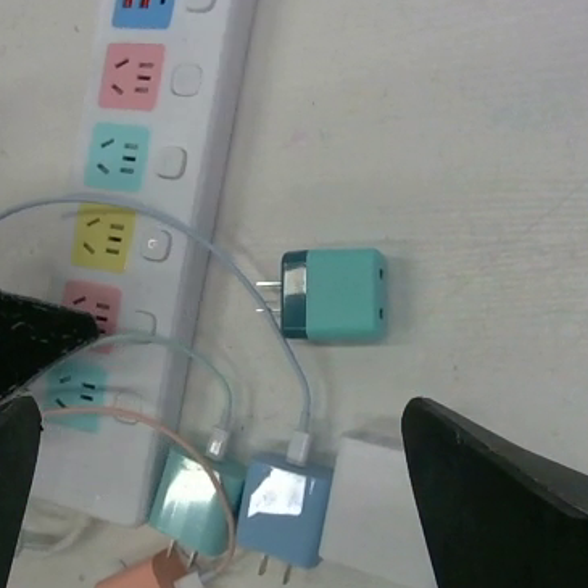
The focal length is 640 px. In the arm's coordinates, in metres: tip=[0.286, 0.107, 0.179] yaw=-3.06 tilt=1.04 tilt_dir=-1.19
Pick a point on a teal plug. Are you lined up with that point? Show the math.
Teal plug: pixel (332, 287)
Spot straight below the gripper: (378, 404)
Gap right in the picture ≈ -0.014 m
Gap up in the picture ≈ 0.051 m
Picture right, in the arm's axes = (cos(yaw), sin(yaw)) = (cos(-3.06), sin(-3.06)) = (-0.997, -0.082)
Picture up, in the arm's axes = (-sin(yaw), cos(yaw)) = (0.082, -0.997)
Move = gap right × picture right + gap up × picture up = -0.014 × (-0.997, -0.082) + 0.051 × (0.082, -0.997) = (0.018, -0.050) m
Target = tip + move = (0.286, 0.107) + (0.018, -0.050) = (0.304, 0.057) m
Length of the move = √(0.018² + (-0.050)²) = 0.053 m
Lined up (within 0.02 m)? 0.053 ≥ 0.02, so no
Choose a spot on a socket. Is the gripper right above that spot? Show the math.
Socket: pixel (132, 73)
Spot straight below the gripper: (378, 404)
Gap right in the picture ≈ -0.116 m
Gap up in the picture ≈ 0.169 m
Picture right, in the arm's axes = (cos(yaw), sin(yaw)) = (cos(-3.06), sin(-3.06)) = (-0.997, -0.082)
Picture up, in the arm's axes = (-sin(yaw), cos(yaw)) = (0.082, -0.997)
Move = gap right × picture right + gap up × picture up = -0.116 × (-0.997, -0.082) + 0.169 × (0.082, -0.997) = (0.130, -0.159) m
Target = tip + move = (0.286, 0.107) + (0.130, -0.159) = (0.416, -0.052) m
Length of the move = √(0.130² + (-0.159)²) = 0.205 m
Lined up (within 0.02 m)? 0.205 ≥ 0.02, so no
